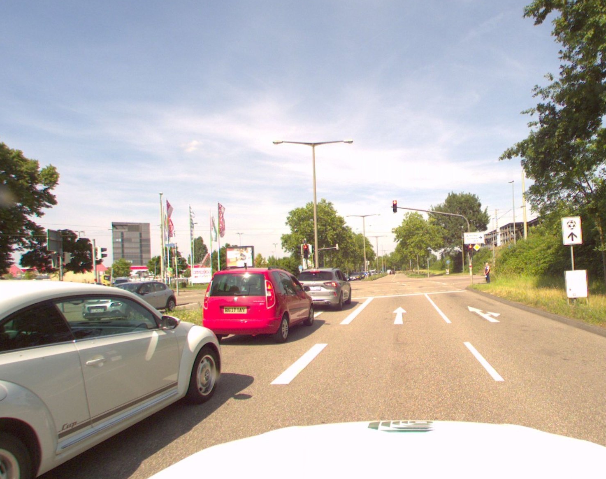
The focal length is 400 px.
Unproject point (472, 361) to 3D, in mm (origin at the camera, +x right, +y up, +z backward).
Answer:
(2763, -1962, -5989)

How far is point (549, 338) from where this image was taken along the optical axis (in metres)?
7.45

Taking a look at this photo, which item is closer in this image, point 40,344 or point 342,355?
point 40,344

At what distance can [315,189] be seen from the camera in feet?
90.3

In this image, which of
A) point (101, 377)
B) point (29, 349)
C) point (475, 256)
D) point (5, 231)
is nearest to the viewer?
point (29, 349)

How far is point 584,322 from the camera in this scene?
8234 millimetres

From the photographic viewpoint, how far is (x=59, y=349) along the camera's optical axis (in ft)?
10.8

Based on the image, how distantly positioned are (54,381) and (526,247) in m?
33.8

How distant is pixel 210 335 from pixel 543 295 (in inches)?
566

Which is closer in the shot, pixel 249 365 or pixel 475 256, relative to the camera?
pixel 249 365

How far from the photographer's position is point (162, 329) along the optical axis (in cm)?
447

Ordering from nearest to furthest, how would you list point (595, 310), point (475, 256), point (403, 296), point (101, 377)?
point (101, 377)
point (595, 310)
point (403, 296)
point (475, 256)

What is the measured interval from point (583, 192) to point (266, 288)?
13.3 m

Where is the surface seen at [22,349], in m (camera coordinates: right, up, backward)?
(-1.76, -0.73, -3.05)

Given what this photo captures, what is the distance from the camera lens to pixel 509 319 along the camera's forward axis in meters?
10.3

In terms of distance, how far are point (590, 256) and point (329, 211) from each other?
49.4 meters

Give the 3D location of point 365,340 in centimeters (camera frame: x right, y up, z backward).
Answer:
(139, -215, -841)

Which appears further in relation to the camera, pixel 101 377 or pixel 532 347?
pixel 532 347

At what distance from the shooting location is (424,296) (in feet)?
69.7

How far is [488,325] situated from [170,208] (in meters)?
54.9

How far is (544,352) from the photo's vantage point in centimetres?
615

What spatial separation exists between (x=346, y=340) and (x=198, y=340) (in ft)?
14.5

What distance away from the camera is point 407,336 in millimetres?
8707
